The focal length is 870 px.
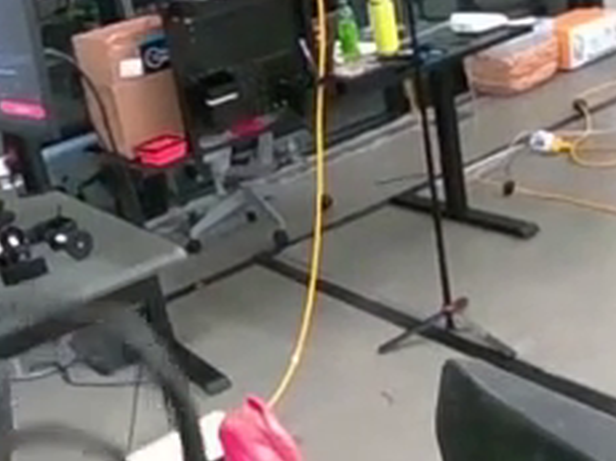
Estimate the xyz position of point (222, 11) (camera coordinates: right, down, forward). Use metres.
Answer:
(-0.250, -0.624, 2.477)

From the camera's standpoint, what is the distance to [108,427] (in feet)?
8.489

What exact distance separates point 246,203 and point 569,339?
1.779 metres

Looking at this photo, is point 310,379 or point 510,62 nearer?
point 310,379

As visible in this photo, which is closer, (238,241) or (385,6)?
(385,6)

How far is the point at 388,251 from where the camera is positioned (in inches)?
139.30

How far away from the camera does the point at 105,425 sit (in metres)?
2.603

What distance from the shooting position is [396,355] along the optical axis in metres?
2.787

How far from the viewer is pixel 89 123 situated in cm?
274.9

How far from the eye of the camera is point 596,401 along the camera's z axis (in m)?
2.433

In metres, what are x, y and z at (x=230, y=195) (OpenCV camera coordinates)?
(-0.376, -0.163, 4.095)

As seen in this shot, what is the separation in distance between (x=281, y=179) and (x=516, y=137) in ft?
3.883

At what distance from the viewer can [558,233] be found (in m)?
3.440

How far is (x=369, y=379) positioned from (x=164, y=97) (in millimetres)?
1049

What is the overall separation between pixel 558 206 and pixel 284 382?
1.548 m

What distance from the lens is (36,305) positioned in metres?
1.074

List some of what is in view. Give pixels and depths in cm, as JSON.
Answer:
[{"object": "red tulips", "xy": [260, 451], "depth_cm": 43.3}]

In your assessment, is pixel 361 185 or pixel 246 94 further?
pixel 361 185
